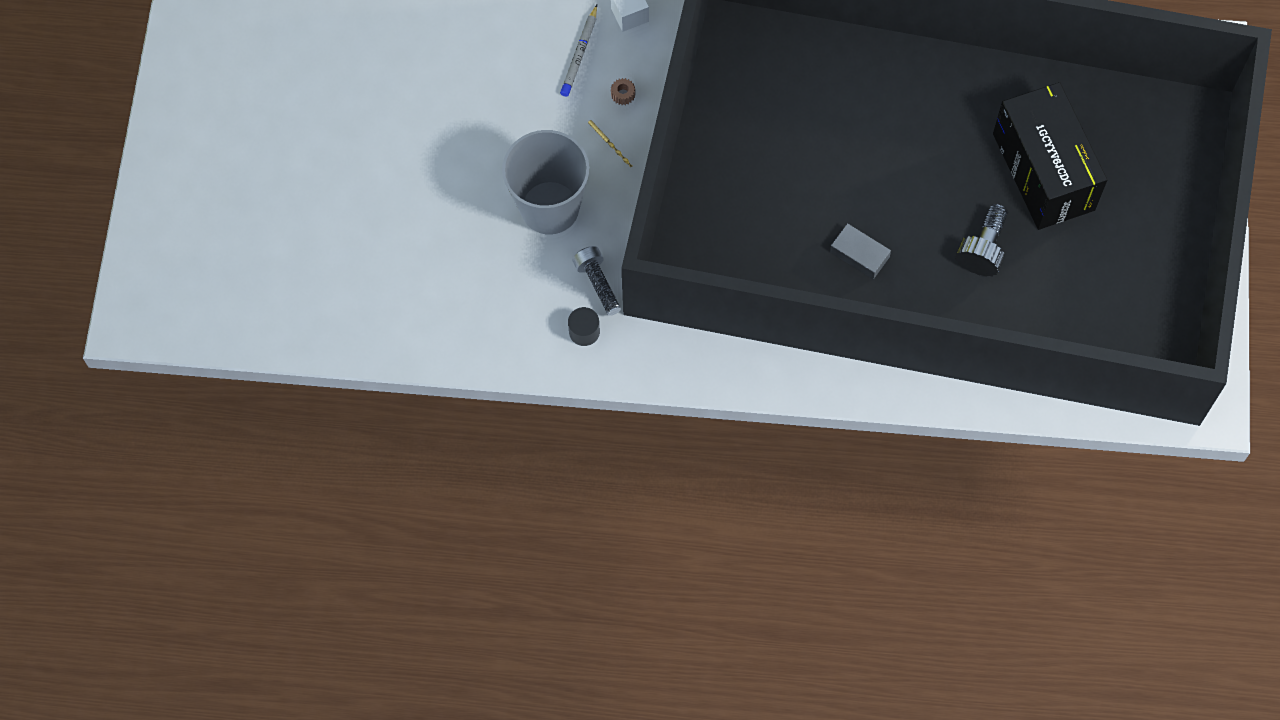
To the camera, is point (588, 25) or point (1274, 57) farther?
point (1274, 57)

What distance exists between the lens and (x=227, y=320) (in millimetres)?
2400

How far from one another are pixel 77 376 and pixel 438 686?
2.262 ft

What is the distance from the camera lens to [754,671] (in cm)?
309.0

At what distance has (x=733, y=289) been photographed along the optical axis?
227.6 centimetres

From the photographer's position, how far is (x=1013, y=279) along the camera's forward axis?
2.405 metres

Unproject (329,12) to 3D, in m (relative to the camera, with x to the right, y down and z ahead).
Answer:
(-0.341, -0.382, 2.534)

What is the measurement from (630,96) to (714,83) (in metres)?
0.094

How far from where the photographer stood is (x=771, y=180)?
245.0cm

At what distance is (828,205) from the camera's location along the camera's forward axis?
2.438 metres

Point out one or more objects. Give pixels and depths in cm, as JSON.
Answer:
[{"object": "box", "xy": [1049, 156], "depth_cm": 237.3}]

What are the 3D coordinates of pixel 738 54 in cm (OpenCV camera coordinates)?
(10.7, -33.2, 250.6)

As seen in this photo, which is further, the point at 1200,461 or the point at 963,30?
the point at 1200,461

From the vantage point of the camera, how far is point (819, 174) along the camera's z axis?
8.044ft

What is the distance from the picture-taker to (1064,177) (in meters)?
2.364

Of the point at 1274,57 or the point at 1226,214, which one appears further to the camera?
the point at 1274,57

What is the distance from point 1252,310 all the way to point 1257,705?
22.50 inches

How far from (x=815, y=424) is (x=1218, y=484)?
3.351 feet
